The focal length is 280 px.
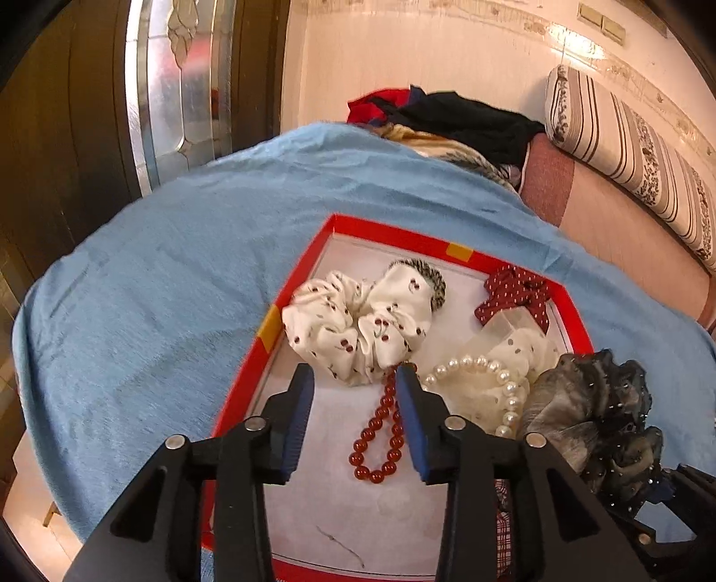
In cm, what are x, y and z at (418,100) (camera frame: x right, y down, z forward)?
(16.8, -53.3, 58.5)

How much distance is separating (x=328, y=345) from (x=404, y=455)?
0.074m

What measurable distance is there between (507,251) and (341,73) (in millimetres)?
885

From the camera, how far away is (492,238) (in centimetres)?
33.6

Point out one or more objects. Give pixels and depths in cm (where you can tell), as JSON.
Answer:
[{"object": "red bead bracelet", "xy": [381, 430]}, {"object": "blue blanket", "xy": [179, 269], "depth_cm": 21.0}, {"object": "cherry-print scrunchie", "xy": [358, 327], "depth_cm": 14.9}]

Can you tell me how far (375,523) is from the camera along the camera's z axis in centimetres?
10.5

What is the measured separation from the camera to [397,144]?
1.643ft

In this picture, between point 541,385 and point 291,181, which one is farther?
point 291,181

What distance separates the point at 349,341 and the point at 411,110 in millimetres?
694

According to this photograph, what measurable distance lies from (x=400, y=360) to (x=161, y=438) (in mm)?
148

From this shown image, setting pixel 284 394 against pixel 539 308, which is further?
pixel 539 308

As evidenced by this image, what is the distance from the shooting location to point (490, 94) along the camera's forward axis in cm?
57.9

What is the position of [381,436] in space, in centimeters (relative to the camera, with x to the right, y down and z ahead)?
(1.4, 7.5, 13.7)

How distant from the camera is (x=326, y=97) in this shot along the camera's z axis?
0.824 meters

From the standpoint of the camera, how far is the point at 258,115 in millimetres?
784

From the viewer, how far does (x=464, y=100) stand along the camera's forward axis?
21.75 inches

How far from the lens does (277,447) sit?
0.225 ft

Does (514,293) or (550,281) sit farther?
(550,281)
